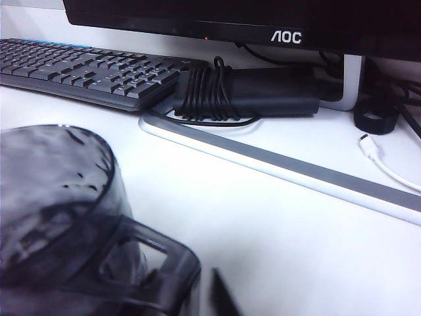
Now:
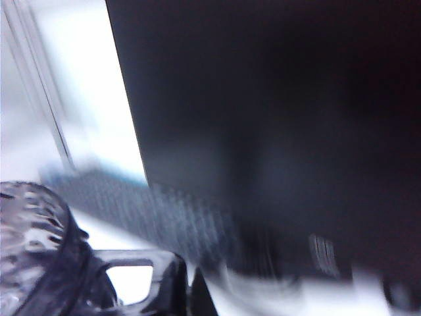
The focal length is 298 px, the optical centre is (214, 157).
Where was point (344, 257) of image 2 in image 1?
[309, 36]
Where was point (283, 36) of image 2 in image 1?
out of view
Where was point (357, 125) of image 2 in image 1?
out of view
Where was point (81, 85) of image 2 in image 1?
out of view
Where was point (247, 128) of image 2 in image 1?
out of view
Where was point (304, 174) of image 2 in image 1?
out of view
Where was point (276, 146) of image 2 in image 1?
out of view
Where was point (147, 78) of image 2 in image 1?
out of view
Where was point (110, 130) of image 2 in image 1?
out of view
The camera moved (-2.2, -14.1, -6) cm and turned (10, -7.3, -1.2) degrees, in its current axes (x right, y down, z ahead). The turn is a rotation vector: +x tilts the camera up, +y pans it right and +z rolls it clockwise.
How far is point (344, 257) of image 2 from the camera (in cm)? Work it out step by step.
Same point in image 1: (309, 36)
Lens distortion: small
Without the rotation = (309, 36) rotated by (-10, 7.3, 1.2) degrees = (348, 91)
Parallax in y = 91 - 257 = -166 px
Pixels from centre = 91 - 157 = -66 px
Depth = (focal length · move down - pixels from centre · move ahead) / parallax = (298 · (-14.1) - (-66) · (-6)) / (-166) = (-4201.8 - 396) / (-166) = -4597.8 / (-166) = 27.7 cm
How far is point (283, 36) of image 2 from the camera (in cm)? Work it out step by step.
Same point in image 1: out of view, so can't triangulate
Estimated depth ≈ 22.8 cm
